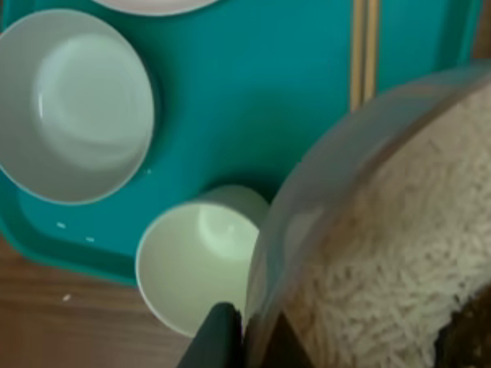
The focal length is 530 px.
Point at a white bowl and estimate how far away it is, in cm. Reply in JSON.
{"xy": [64, 91], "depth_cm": 37.0}
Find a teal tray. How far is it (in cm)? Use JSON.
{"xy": [247, 59], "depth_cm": 34.6}
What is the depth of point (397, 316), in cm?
11.1
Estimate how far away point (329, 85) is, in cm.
33.9
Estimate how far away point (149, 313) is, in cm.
39.0
